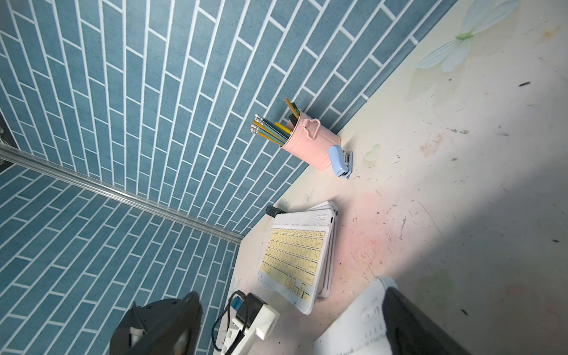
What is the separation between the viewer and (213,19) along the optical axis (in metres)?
0.392

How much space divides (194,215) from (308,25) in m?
0.791

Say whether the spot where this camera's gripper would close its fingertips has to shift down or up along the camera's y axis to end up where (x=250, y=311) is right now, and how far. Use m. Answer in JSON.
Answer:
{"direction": "down", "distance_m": 0.096}

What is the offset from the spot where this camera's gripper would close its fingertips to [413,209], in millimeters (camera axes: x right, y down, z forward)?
(153, -21, 148)

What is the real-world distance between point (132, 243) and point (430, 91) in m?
0.959

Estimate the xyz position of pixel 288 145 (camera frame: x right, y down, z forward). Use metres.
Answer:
(0.005, -0.078, 0.444)

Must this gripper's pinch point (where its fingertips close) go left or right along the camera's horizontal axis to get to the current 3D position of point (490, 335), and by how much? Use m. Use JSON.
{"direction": "right", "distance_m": 0.152}

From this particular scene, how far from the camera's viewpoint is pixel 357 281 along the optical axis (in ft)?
0.895

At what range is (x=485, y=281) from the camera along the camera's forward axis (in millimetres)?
163

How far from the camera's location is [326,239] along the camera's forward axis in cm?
30.5

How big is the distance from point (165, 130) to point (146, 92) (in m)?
0.105

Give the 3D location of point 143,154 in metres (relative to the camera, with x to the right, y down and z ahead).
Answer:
(-0.473, -0.090, 0.660)

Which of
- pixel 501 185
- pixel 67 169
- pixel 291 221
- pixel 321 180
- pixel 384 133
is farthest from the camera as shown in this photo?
pixel 67 169

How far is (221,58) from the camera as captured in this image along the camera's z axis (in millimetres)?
438

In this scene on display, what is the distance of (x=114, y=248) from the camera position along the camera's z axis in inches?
27.64

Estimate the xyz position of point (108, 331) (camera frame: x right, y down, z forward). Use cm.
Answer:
(-52.8, 40.8, 58.9)

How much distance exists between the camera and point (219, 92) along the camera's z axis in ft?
1.613

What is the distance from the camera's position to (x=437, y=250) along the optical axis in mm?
202

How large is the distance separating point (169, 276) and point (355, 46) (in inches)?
35.09

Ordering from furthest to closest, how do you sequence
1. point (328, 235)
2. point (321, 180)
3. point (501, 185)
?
point (321, 180)
point (328, 235)
point (501, 185)

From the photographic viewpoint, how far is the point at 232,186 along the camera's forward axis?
0.728m

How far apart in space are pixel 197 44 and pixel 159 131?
0.283 meters

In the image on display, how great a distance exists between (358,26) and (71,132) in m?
0.861

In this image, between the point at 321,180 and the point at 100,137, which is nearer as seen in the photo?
the point at 321,180

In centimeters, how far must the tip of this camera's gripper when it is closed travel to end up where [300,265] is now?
25.6

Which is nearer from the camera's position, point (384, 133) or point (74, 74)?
point (384, 133)

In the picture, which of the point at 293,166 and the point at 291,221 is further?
the point at 293,166
